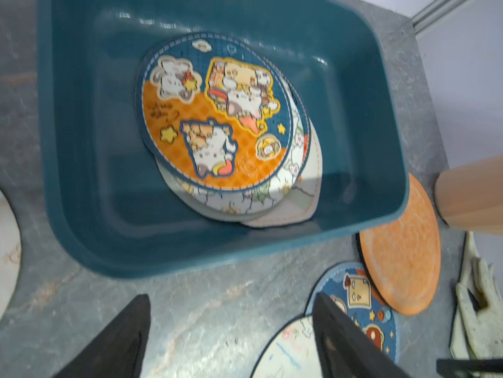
<question>What distance along the pointing axis separates the jaws from the blue-orange cat coaster at <346, 284>?</question>
<answer>Estimated 134 mm.</answer>
<question>What distance along the pointing axis separates the jaws from the cartoon-cat coaster at <218, 120>?</question>
<answer>Estimated 171 mm.</answer>
<question>The cartoon-cat coaster at <218, 120>, left or right of the fingertips, and how much?</question>
<answer>Should be 7 mm to the left.</answer>
<question>Do I correct left or right to get aligned with the blue-orange cat coaster at <346, 284>?</question>
<answer>Confirmed: right.</answer>
